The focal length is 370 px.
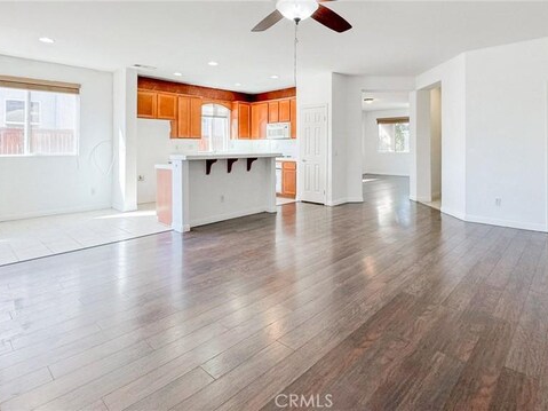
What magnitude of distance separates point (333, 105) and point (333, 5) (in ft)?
11.0

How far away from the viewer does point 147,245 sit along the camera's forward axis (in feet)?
14.5

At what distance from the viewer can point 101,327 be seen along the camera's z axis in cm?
236

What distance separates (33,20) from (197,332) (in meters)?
4.26

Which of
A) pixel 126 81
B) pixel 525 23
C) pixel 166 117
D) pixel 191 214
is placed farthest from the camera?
pixel 166 117

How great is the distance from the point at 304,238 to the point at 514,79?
3.58 metres

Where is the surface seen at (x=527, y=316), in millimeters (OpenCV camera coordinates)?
(1653, 722, 2280)

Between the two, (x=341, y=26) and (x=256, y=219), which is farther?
(x=256, y=219)

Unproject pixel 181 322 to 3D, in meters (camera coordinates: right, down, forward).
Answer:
(-0.58, 0.74, 2.39)

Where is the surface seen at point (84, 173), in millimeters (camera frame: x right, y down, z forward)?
(-3413, -581, 6994)

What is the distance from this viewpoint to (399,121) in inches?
534

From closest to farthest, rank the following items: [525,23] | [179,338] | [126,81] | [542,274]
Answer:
[179,338] → [542,274] → [525,23] → [126,81]

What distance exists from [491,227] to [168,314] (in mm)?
4502

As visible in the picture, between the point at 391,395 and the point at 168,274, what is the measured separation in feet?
7.56

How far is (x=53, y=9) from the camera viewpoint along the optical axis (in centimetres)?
411

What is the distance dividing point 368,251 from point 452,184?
9.50ft

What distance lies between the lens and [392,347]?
6.50ft

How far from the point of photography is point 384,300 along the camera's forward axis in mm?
2612

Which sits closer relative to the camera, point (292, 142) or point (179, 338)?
point (179, 338)

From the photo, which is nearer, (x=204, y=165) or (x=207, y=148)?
(x=204, y=165)

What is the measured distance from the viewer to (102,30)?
15.6 ft

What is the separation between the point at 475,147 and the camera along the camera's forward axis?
17.3 feet

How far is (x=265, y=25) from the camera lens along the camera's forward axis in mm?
3625
